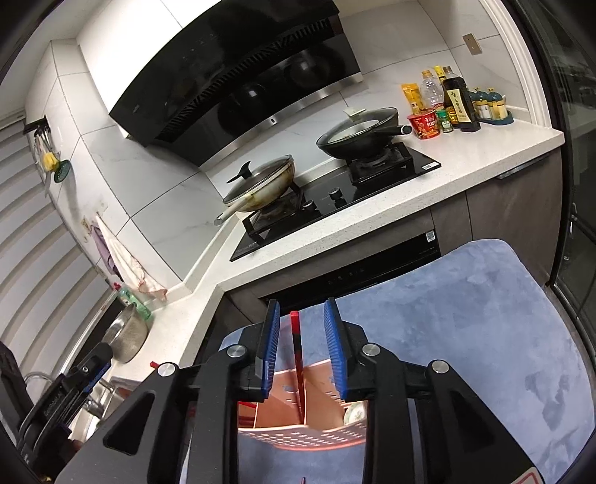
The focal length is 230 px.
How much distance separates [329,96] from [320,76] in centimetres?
14.3

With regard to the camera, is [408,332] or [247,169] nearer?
[408,332]

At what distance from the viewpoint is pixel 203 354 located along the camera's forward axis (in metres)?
0.55

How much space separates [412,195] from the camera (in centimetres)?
51.0

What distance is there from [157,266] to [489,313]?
0.92 metres

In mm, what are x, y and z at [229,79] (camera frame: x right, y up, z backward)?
(-258, 624, -645)

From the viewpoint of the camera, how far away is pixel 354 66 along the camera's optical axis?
0.69 meters

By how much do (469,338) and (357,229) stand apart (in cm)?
37.7

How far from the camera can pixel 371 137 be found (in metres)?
0.61

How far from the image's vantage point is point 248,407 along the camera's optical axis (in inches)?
10.04

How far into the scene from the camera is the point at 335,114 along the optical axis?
0.90 m

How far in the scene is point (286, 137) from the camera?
986mm

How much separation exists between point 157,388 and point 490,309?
1.269 feet

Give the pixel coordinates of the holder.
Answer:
(298, 421)

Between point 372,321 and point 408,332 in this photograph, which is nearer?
point 408,332

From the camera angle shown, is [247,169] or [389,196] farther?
[247,169]

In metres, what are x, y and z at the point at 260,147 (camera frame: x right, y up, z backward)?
(-0.188, 0.492, -1.022)

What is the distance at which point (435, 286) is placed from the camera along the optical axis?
34.6 centimetres
